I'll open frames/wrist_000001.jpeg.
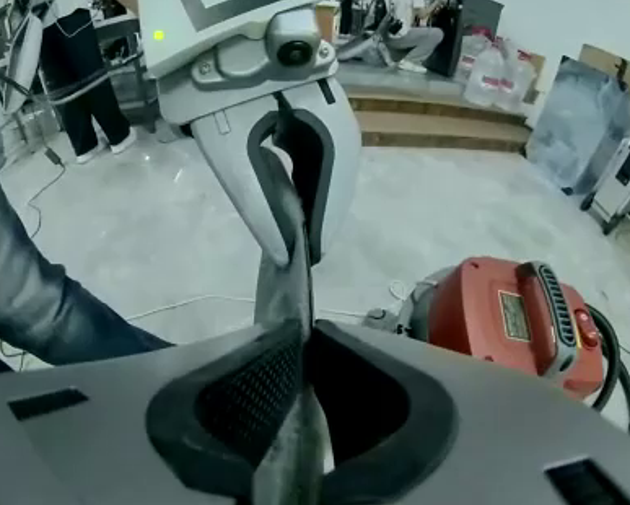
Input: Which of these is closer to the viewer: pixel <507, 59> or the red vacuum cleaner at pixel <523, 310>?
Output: the red vacuum cleaner at pixel <523, 310>
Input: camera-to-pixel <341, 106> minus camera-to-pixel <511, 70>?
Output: -1219 mm
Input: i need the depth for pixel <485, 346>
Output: 221 mm
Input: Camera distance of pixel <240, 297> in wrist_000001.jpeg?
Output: 741 mm
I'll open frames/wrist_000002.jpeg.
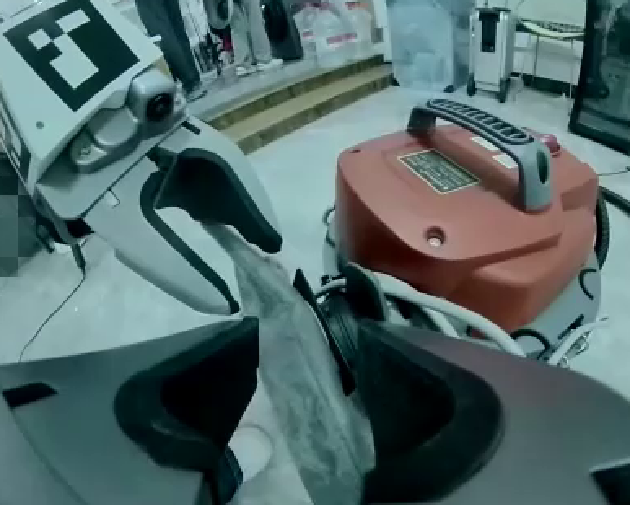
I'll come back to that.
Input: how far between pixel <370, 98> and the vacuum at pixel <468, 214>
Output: 1768 mm
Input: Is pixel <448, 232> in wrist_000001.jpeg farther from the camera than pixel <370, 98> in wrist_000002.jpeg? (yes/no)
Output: no
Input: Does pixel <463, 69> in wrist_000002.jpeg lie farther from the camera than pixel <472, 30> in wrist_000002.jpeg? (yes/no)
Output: yes
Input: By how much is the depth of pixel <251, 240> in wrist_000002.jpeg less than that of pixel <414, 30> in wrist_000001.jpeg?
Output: 1305 mm
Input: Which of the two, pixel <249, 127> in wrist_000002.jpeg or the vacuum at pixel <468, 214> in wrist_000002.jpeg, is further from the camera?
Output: pixel <249, 127> in wrist_000002.jpeg
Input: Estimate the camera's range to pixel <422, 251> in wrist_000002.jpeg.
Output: 135 mm
